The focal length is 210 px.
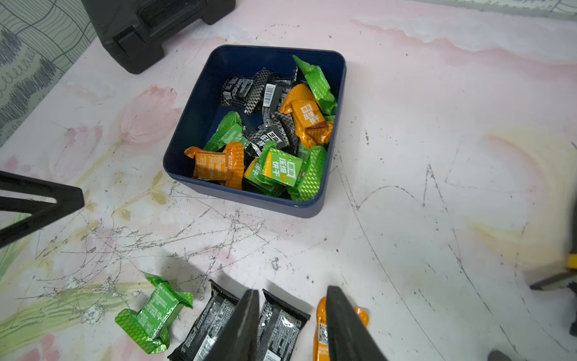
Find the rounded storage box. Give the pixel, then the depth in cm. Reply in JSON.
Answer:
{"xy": [195, 124], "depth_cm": 28.3}

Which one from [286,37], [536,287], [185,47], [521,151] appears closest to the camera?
[536,287]

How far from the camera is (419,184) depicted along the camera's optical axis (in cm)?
24.8

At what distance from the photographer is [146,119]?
1.138 feet

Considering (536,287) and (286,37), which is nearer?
(536,287)

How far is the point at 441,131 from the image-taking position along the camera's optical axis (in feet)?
0.869

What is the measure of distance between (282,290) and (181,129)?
21.1 centimetres

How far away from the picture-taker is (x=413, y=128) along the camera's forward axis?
27.2cm

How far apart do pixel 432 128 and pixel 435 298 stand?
18.3 centimetres

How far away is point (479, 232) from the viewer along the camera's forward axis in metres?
0.222

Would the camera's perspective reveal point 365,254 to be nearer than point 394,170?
Yes

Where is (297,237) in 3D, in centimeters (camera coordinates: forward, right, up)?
(24.9, 1.0, -6.2)

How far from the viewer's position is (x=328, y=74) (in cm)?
28.0

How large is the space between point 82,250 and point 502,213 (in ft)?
1.676

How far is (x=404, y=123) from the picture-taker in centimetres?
27.6

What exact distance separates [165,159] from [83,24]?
1.544 ft

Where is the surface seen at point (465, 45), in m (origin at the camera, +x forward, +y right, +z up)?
(0.302, 0.255, 0.181)

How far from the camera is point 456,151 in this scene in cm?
25.4
